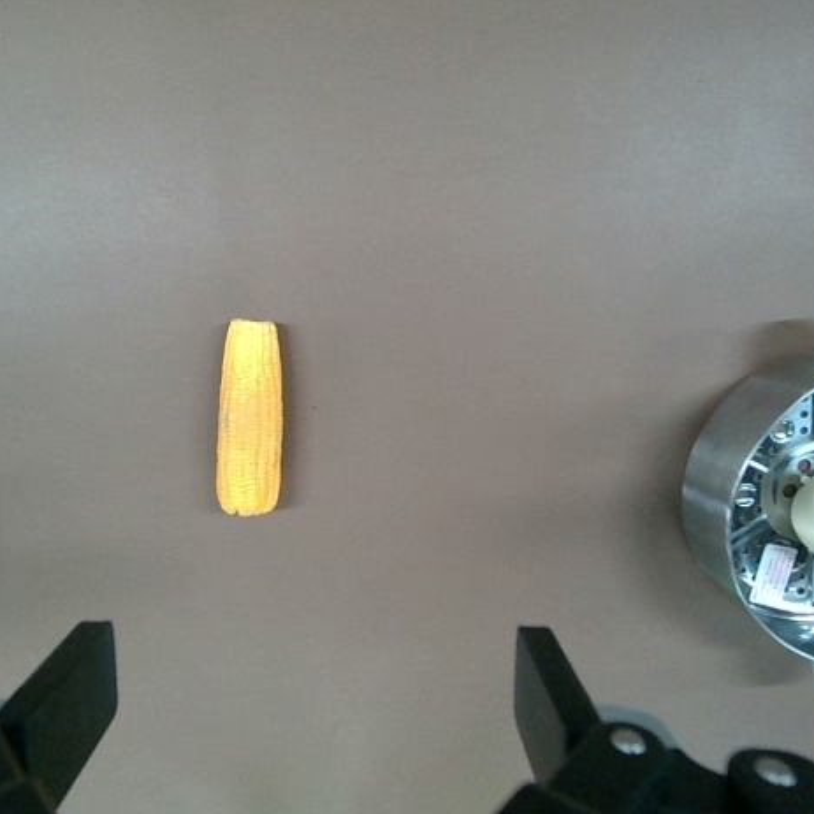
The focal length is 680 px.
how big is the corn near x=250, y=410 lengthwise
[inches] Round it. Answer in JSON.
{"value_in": 6}

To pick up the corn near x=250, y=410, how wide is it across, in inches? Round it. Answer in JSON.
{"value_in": 2}

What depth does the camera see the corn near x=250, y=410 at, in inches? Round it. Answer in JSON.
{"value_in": 20}

